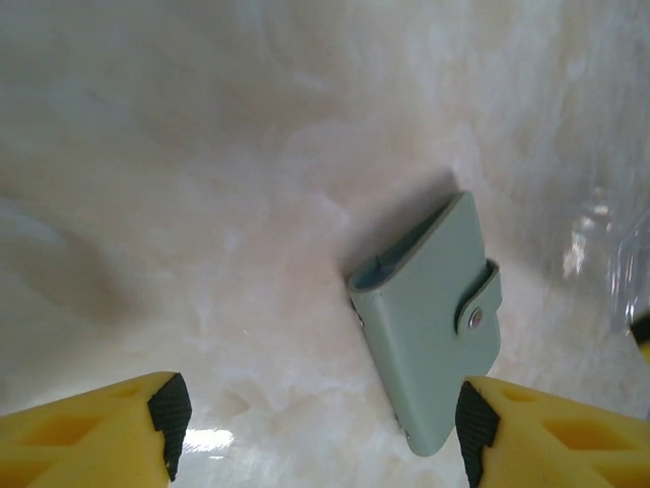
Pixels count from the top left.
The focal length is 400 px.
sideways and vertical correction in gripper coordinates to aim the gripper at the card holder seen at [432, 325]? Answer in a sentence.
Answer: To center the card holder seen at [432, 325] on the tool axis, the gripper moves 47 mm to the right and 32 mm down.
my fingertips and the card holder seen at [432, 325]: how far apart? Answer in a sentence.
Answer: The card holder seen at [432, 325] sits 88 mm from the gripper's fingertips.
